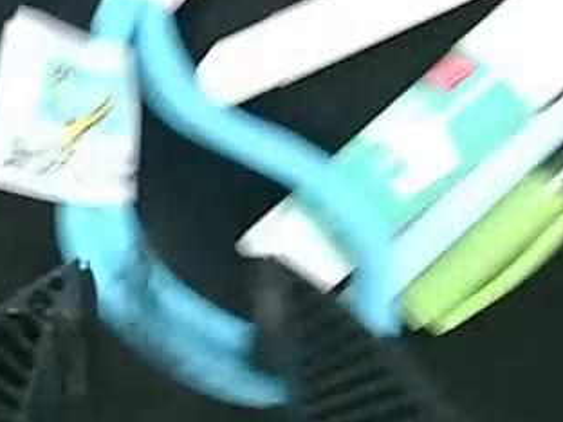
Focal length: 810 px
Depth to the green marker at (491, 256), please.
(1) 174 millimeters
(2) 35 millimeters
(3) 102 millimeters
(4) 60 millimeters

1

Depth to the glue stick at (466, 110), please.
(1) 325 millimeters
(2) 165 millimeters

2

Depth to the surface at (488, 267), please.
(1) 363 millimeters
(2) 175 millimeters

2

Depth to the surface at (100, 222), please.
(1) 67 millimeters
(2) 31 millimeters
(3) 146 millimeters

3

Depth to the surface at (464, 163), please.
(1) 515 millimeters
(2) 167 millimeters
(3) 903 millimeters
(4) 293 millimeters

2

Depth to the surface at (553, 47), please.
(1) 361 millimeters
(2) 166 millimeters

2

